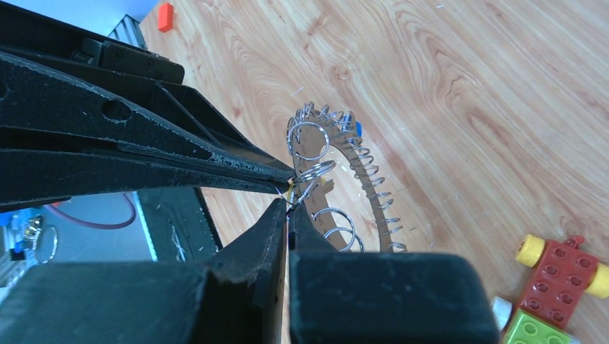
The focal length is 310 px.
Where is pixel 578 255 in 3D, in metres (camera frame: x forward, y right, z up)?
(0.245, 0.223, -0.069)

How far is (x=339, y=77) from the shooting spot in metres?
0.402

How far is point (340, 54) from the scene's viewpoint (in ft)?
1.337

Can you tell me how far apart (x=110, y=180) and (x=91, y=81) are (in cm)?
3.9

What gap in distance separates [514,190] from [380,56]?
21.2 centimetres

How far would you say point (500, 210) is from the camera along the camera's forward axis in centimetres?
29.8

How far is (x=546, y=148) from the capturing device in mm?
289

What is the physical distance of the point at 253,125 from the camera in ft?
1.496

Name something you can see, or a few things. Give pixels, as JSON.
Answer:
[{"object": "keyring", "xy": [375, 170]}]

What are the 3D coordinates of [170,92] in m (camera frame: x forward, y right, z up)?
(0.156, -0.067, 0.040)

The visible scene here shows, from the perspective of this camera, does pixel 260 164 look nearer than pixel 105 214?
Yes

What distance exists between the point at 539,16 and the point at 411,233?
0.842ft

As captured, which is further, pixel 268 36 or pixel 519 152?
pixel 268 36

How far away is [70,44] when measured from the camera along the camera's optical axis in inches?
5.03

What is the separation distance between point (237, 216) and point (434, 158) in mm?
272

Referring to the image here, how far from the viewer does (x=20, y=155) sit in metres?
0.096

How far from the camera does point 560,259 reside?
250 mm
